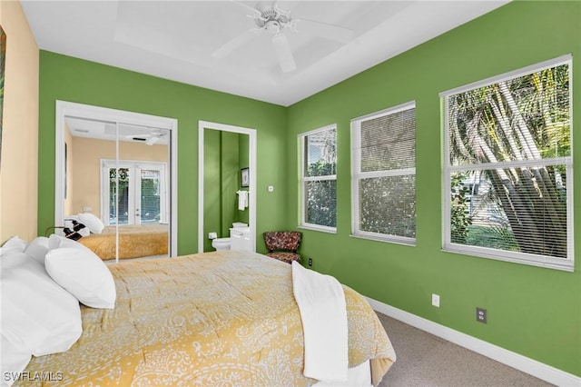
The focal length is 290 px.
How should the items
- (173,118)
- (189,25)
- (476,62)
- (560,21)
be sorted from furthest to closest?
(173,118) → (189,25) → (476,62) → (560,21)

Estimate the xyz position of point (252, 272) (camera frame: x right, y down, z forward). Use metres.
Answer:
(-0.28, 0.60, 2.16)

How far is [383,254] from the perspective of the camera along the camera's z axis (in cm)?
316

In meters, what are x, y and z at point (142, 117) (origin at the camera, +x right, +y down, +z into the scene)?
(-1.78, -0.92, 3.46)

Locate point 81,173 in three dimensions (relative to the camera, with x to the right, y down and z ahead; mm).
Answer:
(-2319, -216, 3174)

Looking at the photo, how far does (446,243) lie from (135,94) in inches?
147

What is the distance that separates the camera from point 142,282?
6.42 feet

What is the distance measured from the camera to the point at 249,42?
3.24m

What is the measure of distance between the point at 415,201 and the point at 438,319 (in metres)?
1.11

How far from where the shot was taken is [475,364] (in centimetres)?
218

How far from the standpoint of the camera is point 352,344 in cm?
164

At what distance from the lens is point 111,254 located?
3.29 m

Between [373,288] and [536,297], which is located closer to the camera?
[536,297]

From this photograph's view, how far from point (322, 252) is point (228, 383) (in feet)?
9.46

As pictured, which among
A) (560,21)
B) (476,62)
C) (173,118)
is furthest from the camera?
(173,118)

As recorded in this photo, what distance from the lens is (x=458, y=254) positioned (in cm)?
250

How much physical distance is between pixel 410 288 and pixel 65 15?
155 inches

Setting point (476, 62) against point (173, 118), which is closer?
point (476, 62)

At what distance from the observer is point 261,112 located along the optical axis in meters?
4.45

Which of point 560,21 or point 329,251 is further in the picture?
point 329,251

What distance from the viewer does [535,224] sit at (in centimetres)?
212

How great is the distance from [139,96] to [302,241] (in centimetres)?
289

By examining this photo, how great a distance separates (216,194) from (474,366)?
10.9 feet
